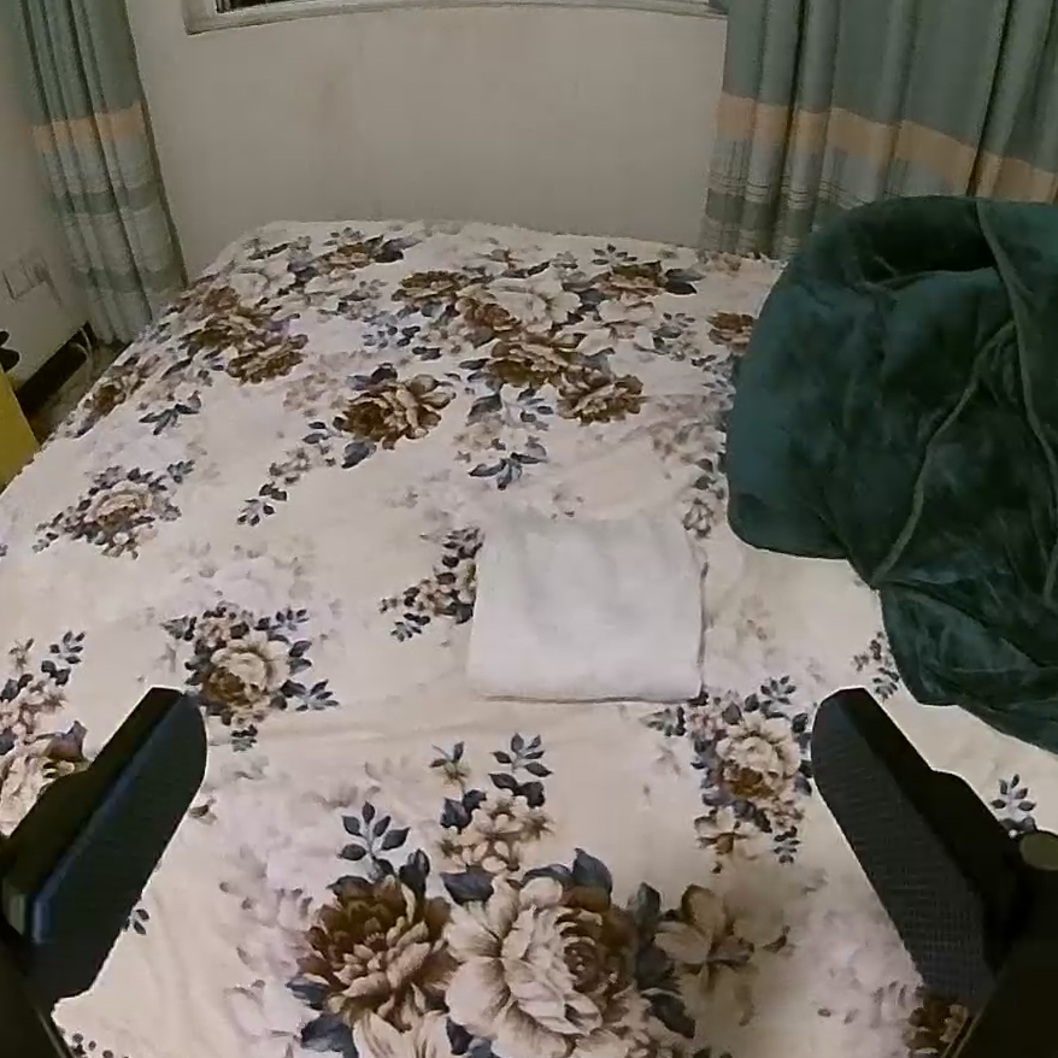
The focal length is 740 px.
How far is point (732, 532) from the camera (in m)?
0.851
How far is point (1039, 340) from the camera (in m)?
0.757
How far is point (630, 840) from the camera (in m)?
0.583
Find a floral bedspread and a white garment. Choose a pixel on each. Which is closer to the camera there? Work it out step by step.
Floral bedspread: at (448, 950), depth ≈ 50.9 cm
White garment: at (582, 612), depth ≈ 71.8 cm
Comparison: 50.9 < 71.8
Closer to the camera: floral bedspread
